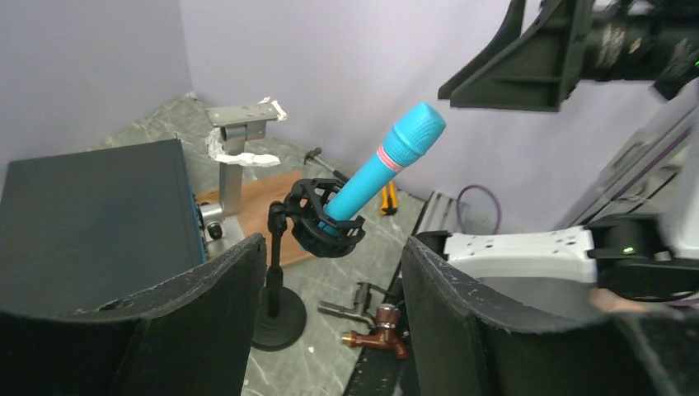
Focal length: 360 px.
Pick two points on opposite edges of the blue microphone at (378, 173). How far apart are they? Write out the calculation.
Actual size ~ 15.7 cm
Edges: (338, 219), (435, 110)
Size in the image = sqrt((435 - 338)**2 + (219 - 110)**2) = 146 px
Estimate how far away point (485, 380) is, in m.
0.06
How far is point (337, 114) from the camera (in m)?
0.84
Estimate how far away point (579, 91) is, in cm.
60.6
